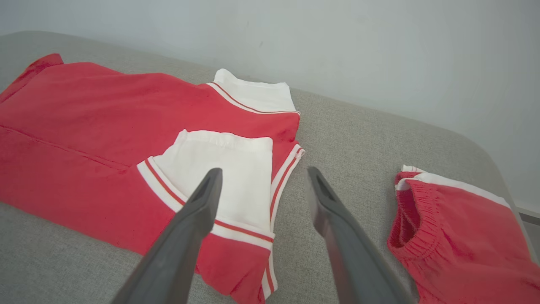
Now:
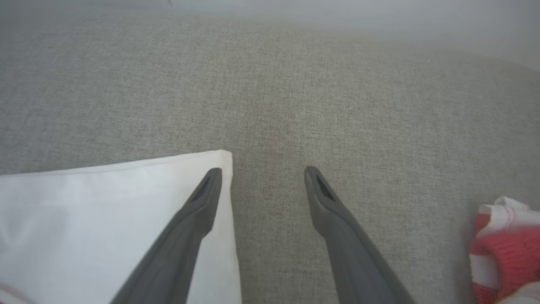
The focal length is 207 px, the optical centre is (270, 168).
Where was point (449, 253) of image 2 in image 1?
[385, 183]
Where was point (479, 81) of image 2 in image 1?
[412, 127]
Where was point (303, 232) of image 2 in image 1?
[313, 158]
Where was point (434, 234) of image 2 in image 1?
[377, 174]
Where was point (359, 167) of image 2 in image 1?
[342, 143]
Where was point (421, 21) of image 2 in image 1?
[392, 107]
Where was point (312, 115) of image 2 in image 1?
[323, 121]
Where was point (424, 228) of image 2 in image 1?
[372, 171]
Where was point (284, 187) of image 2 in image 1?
[307, 142]
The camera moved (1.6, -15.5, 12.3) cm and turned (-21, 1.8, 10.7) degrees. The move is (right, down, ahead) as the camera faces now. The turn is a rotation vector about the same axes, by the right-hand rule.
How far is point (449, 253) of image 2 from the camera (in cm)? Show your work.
In image 1: (385, 183)
Lens distortion: too large to triangulate
Estimated depth ~ 12.6 cm
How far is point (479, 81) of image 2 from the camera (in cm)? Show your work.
In image 1: (412, 127)
Lens distortion: too large to triangulate
Estimated depth ~ 17.8 cm
